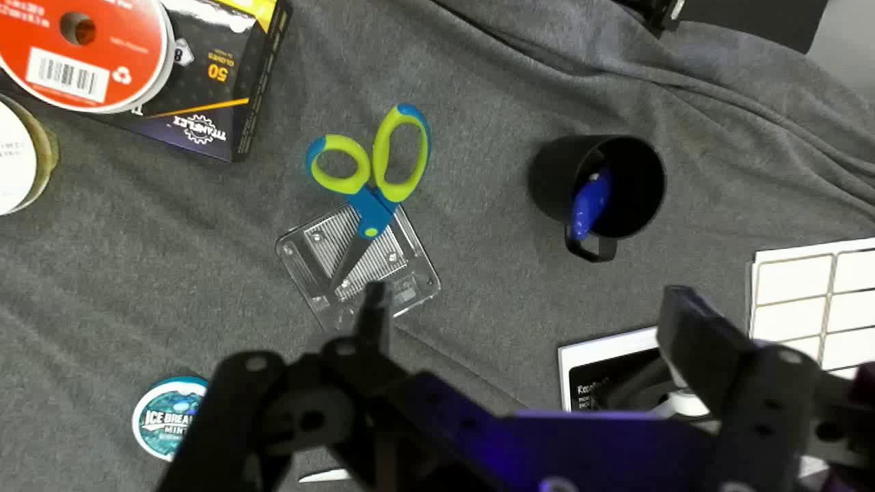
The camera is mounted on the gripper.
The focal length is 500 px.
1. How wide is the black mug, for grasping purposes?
11cm.
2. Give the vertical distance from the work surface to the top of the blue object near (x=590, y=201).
6cm.
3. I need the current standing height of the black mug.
8cm.
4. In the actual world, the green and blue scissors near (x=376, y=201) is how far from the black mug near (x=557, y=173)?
17cm.
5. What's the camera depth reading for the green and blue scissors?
37cm.
